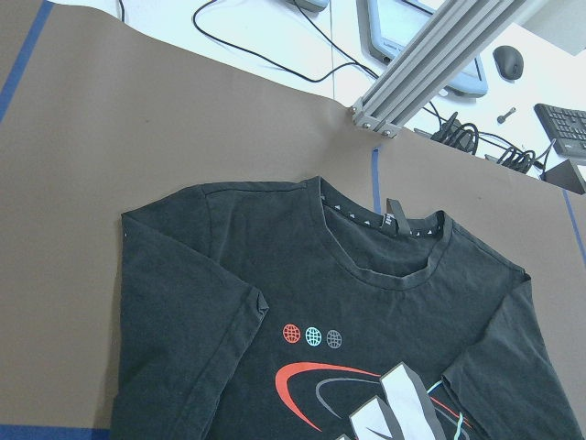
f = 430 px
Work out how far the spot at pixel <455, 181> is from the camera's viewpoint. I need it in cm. 61.0 centimetres
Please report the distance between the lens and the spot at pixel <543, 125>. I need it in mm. 1021 millimetres
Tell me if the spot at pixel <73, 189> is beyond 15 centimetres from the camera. yes
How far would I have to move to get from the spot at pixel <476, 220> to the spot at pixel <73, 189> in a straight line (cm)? 50.0 centimetres
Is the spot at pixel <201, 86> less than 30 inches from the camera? yes
